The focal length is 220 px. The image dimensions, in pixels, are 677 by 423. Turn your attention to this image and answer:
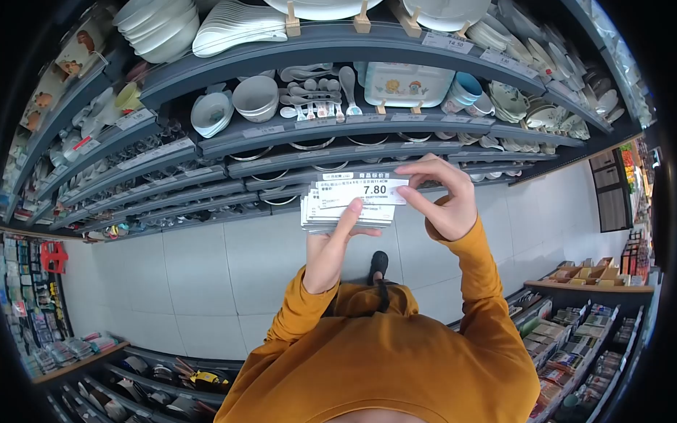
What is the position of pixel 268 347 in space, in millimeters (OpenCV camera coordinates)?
(-121, 240, 326)

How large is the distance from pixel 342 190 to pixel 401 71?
379mm

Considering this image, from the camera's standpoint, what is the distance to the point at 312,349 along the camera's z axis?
29.3 centimetres

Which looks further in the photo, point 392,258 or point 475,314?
point 392,258

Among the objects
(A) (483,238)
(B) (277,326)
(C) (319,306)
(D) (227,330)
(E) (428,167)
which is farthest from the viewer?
(D) (227,330)

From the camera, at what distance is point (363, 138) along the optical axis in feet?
2.38

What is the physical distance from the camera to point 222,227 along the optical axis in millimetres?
1425

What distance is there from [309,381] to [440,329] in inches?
8.70

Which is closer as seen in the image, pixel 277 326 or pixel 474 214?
pixel 474 214

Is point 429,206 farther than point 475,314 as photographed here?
No

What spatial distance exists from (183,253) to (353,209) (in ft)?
5.47

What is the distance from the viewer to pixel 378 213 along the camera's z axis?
0.26 meters

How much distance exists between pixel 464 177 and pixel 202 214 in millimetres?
1407

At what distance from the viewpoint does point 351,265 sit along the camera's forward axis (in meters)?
1.44

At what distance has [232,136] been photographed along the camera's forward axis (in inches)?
18.98

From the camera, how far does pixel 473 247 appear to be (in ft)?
0.79

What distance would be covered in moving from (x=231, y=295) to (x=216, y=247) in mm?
362

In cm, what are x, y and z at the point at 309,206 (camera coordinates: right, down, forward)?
(-3.2, -0.5, 24.2)

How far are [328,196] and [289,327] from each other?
0.779ft

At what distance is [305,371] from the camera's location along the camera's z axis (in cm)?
23.2

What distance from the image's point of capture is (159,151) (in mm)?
423

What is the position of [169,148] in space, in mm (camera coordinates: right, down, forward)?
(-425, -163, 428)

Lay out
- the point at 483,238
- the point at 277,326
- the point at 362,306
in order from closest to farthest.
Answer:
the point at 483,238 < the point at 277,326 < the point at 362,306
